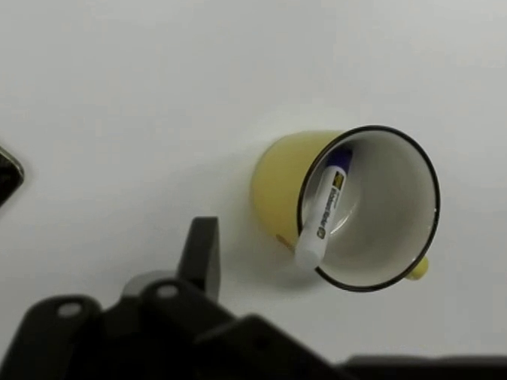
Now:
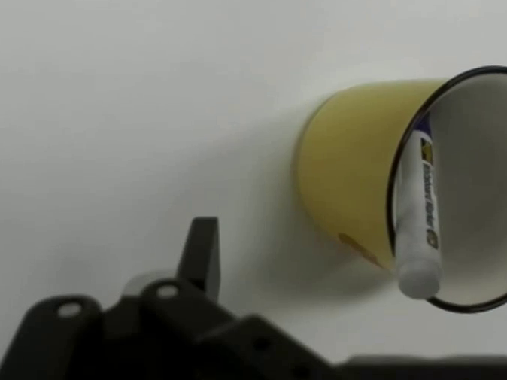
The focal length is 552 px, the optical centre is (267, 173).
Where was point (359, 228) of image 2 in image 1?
[285, 229]
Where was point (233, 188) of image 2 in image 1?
[205, 200]
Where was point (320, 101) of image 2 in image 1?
[274, 142]
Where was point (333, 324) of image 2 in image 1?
[276, 310]
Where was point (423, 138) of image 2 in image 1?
[338, 171]
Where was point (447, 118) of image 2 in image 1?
[361, 159]
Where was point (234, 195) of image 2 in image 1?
[206, 205]
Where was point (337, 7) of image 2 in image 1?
[289, 76]
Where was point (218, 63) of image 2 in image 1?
[200, 111]
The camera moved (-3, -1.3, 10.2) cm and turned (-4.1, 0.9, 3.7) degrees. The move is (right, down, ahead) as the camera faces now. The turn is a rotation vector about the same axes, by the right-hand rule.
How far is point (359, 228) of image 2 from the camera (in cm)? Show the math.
In image 1: (285, 229)
Lens distortion: small
Without the rotation = (285, 229) rotated by (4.1, -0.9, -3.7) degrees = (279, 188)
Shift in x = 279 - 359 = -80 px
Pixels from centre = 279 - 267 = 12 px
Depth = (focal length * move right - pixels from centre * move ahead) / shift = (552 * (-3) - 12 * 10.2) / (-80) = (-1656 - 122.4) / (-80) = -1778.4 / (-80) = 22.2 cm
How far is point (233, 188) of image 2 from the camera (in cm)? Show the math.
In image 1: (205, 200)
Lens distortion: small
Without the rotation = (205, 200) rotated by (4.1, -0.9, -3.7) degrees = (197, 165)
Shift in x = 197 - 233 = -36 px
Pixels from centre = 197 - 267 = -70 px
Depth = (focal length * move right - pixels from centre * move ahead) / shift = (552 * (-3) - (-70) * 10.2) / (-36) = (-1656 - (-714)) / (-36) = -942 / (-36) = 26.2 cm
